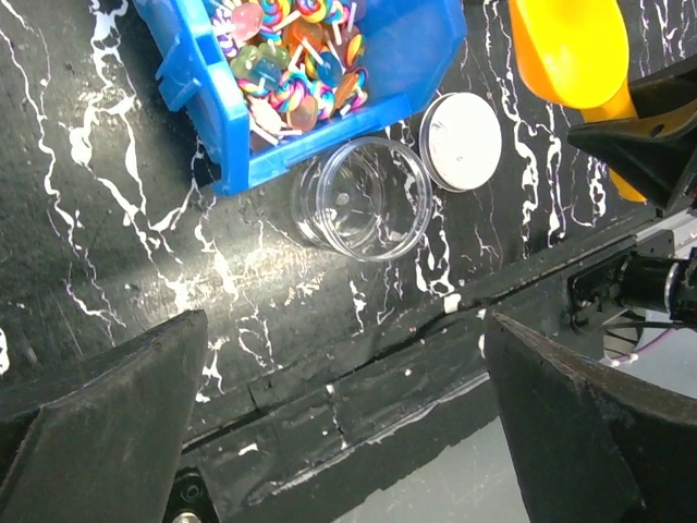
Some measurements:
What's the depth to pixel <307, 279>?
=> Roughly 360 millimetres.
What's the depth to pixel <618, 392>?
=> Roughly 81 millimetres.
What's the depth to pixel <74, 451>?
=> Roughly 79 millimetres.
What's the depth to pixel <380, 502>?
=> Roughly 418 millimetres.
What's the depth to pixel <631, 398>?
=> Roughly 78 millimetres.
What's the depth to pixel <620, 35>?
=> Roughly 268 millimetres.
